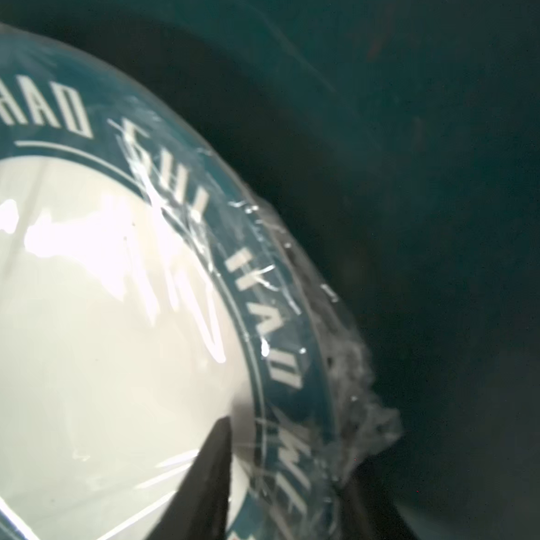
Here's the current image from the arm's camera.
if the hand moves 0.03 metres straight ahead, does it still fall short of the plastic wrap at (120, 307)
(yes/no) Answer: no
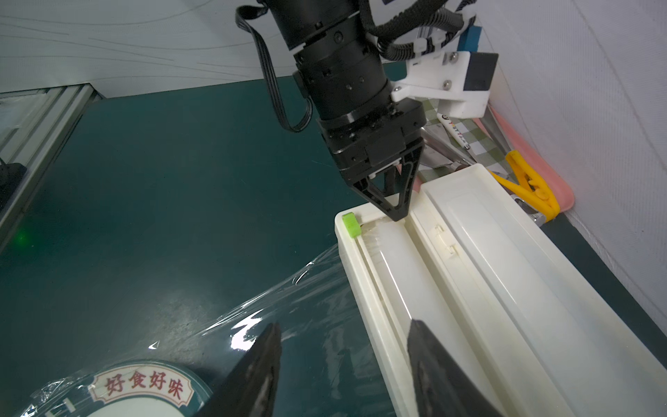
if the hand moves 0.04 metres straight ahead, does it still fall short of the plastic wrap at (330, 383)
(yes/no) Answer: yes
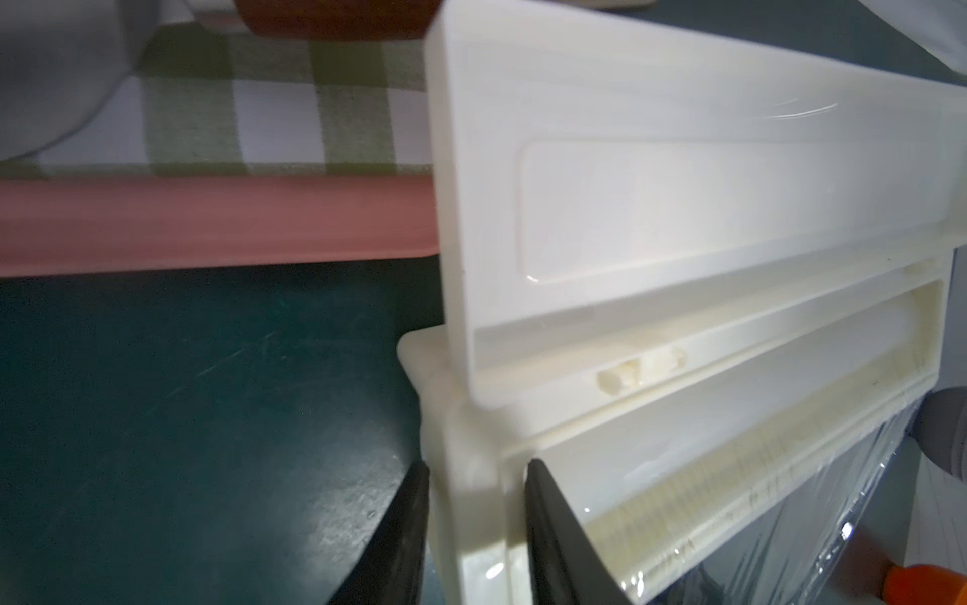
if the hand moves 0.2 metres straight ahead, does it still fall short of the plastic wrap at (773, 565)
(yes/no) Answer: no
